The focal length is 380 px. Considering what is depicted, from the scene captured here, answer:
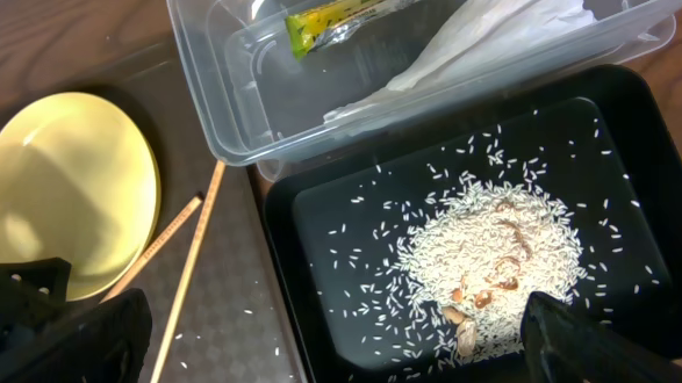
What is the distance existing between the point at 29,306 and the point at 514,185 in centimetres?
35.7

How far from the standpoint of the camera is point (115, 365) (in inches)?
3.24

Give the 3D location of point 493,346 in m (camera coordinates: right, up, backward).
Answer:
(0.113, -0.115, -0.283)

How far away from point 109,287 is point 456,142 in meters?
0.329

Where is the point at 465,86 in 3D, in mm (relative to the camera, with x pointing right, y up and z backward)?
(84, 71, -255)

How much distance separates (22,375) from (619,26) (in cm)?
32.8

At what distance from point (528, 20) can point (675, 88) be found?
0.389 ft

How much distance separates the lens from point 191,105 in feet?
1.095

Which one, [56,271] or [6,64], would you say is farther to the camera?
[6,64]

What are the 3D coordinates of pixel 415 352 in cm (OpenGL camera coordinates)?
(5.7, -12.5, -29.4)

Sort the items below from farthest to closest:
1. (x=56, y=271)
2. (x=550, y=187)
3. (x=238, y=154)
(x=56, y=271), (x=550, y=187), (x=238, y=154)

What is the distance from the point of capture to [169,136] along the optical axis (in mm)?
336

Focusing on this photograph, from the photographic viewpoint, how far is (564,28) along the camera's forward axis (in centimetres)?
27.6

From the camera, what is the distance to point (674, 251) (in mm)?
265

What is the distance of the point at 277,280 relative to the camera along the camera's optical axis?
1.028 feet

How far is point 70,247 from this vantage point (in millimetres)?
346

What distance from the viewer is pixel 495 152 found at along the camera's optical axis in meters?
0.292

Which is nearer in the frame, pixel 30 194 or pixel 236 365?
pixel 236 365

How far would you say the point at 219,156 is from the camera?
0.221 m

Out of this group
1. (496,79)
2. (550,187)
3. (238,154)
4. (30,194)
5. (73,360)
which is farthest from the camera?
(30,194)

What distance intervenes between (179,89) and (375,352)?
282 mm

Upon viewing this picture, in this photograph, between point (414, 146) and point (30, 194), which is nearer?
point (414, 146)

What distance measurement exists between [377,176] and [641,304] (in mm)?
209
